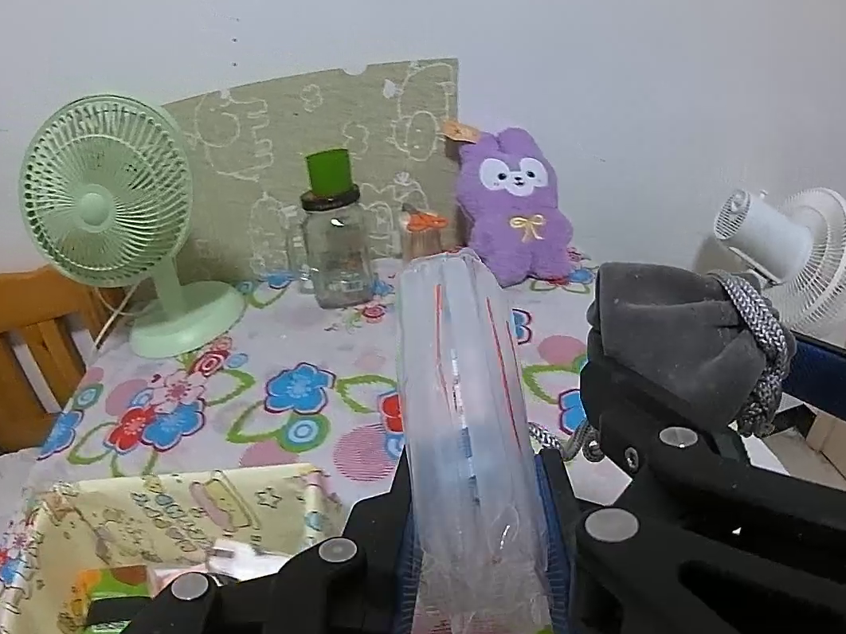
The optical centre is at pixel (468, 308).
Write the position of the green desk fan relative to the camera as x, y, z, in mm, using the axes x right, y down, z forward. Answer: -361, -145, 362
camera frame is x right, y down, z forward. where is the purple plush rabbit, in mm? Answer: 57, -123, 603
